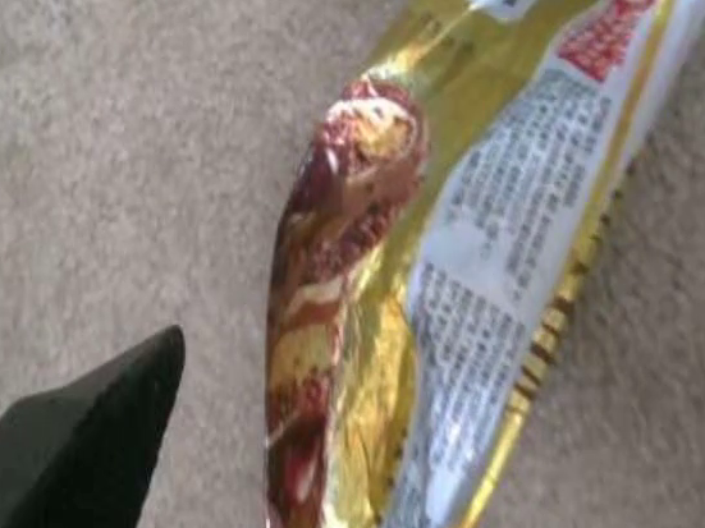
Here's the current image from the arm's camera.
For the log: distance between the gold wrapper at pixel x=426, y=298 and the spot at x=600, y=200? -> 4.3 centimeters
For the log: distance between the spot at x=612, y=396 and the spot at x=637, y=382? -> 0.7 centimeters
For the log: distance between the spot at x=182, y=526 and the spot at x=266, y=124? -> 9.0 centimeters
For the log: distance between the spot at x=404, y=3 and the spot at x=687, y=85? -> 7.3 centimeters
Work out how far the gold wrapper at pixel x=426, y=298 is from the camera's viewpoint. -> 14.8 centimeters
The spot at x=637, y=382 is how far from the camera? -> 15.1 centimeters
